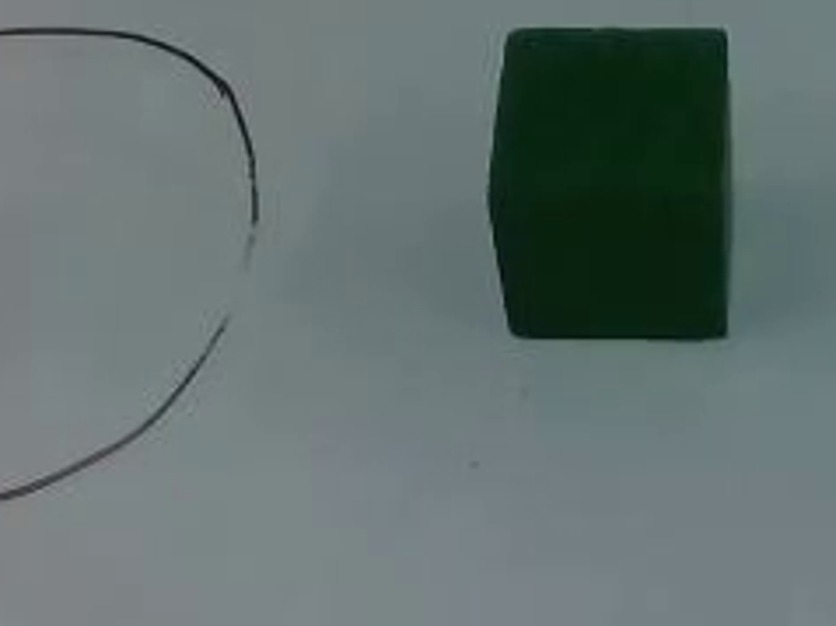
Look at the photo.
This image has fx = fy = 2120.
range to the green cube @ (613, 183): 42.8 cm
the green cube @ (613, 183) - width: 4.8 cm
